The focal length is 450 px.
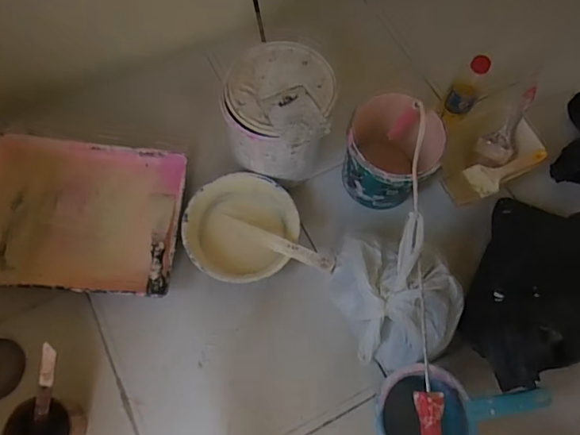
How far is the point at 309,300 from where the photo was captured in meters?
0.79

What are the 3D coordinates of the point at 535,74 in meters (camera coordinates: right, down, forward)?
(0.550, -0.321, 1.014)

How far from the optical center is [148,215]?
857 millimetres

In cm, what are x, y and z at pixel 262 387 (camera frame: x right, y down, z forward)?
(-4.8, 29.2, 77.7)

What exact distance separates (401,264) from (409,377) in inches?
6.70

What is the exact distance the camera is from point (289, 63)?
29.91 inches

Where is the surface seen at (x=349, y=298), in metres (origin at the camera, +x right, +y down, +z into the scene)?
(0.100, 0.137, 0.763)

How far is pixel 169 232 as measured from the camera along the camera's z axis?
2.691 feet

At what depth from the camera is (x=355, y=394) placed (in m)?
0.76

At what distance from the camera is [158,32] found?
3.956 ft

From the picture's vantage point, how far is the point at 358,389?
2.487ft

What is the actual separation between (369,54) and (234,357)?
74.3cm

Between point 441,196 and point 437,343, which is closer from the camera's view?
point 437,343

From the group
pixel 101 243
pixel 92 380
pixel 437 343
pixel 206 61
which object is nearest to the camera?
pixel 437 343

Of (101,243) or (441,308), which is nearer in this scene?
(441,308)

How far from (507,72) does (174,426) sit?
1010 millimetres

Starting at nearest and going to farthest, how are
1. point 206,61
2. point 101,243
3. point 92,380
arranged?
point 92,380
point 101,243
point 206,61

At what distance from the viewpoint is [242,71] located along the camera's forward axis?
29.75 inches

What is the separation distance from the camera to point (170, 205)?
2.837 feet

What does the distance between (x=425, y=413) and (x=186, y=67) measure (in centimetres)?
81.2

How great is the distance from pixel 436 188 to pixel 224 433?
0.57 meters

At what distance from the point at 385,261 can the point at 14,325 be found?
2.105 ft

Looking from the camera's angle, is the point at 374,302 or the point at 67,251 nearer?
the point at 374,302
